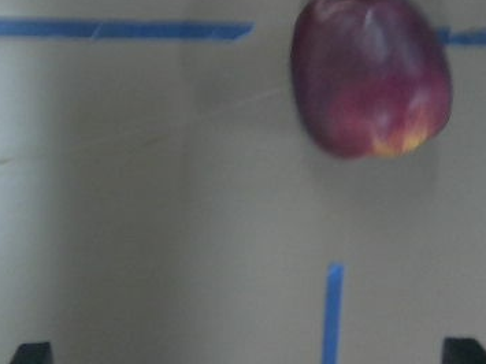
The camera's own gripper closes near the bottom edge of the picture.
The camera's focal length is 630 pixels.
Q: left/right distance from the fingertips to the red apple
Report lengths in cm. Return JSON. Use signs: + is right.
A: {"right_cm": 6.7}
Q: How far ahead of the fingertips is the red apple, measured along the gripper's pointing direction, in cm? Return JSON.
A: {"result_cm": 14.1}
